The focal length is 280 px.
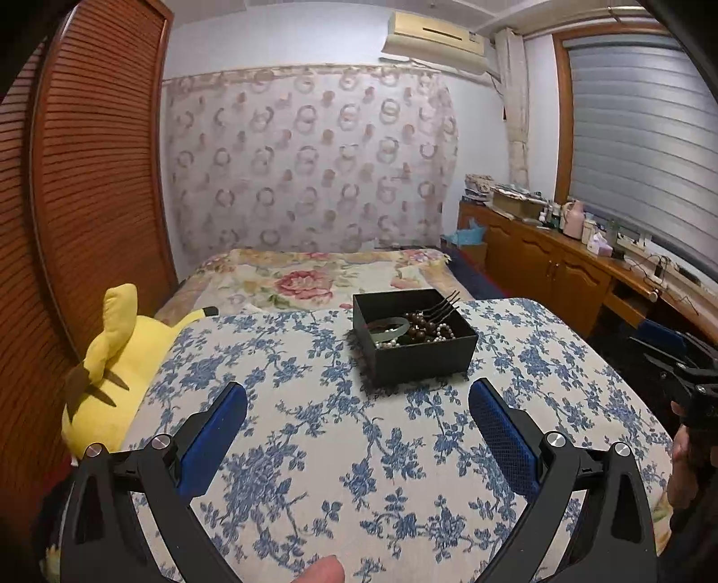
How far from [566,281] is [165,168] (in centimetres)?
284.2

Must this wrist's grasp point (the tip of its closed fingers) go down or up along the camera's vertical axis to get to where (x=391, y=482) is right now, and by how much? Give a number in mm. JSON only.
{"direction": "down", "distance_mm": 120}

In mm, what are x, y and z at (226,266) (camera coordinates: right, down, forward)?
(-643, -189, 1231)

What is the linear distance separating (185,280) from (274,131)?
4.218 feet

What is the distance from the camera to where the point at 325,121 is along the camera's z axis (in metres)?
1.718

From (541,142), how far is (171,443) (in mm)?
2472

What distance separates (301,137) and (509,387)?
6.786 ft

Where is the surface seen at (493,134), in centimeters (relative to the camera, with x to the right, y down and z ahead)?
(121.6, -153.6, 191.8)

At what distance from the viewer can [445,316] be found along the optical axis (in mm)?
375

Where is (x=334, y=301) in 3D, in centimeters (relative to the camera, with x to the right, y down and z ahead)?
(-9.3, -1.5, 106.6)

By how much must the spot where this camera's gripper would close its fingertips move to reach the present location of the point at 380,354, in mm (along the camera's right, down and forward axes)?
(23, 17, 153)

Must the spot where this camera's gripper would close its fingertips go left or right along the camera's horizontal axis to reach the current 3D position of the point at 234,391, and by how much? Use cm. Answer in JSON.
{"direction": "left", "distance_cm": 4.9}

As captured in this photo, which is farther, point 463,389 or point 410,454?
point 463,389

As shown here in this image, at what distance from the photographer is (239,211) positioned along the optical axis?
1907mm

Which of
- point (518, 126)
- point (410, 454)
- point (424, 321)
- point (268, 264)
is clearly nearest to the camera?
point (410, 454)

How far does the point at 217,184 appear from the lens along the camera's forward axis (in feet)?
5.788

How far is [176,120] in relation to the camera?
1.413 m

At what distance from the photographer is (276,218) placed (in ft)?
6.569

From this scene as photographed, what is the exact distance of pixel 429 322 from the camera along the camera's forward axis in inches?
14.39

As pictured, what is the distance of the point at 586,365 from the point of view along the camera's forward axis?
32.4 centimetres

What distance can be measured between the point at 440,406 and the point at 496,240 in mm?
1862

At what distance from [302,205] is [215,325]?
178.8 centimetres

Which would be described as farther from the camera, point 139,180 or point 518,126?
point 518,126

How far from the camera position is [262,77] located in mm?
1437

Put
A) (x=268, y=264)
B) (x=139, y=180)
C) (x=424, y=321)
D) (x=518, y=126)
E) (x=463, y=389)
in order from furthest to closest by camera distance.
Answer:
(x=518, y=126) > (x=268, y=264) > (x=139, y=180) > (x=424, y=321) > (x=463, y=389)

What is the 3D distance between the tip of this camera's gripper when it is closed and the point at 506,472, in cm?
8.1

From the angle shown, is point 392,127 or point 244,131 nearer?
point 244,131
